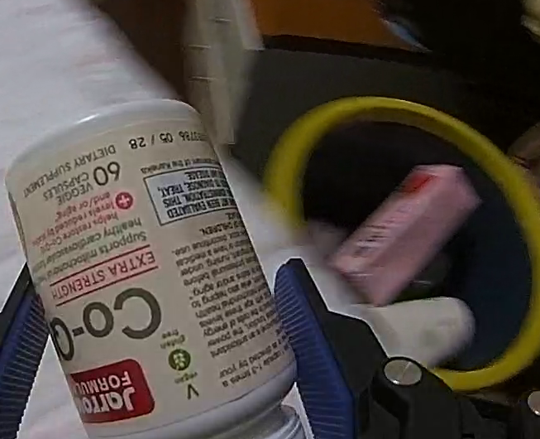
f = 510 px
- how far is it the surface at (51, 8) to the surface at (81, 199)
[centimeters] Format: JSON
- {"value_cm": 23.5}
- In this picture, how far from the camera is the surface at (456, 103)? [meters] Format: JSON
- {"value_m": 0.752}
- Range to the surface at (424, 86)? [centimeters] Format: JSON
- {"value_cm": 71.9}
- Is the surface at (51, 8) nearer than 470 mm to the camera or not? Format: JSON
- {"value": true}
